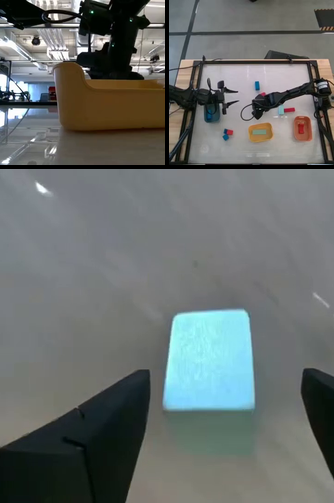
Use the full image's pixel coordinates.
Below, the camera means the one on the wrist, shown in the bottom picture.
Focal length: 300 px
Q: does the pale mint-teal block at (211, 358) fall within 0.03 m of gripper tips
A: Yes
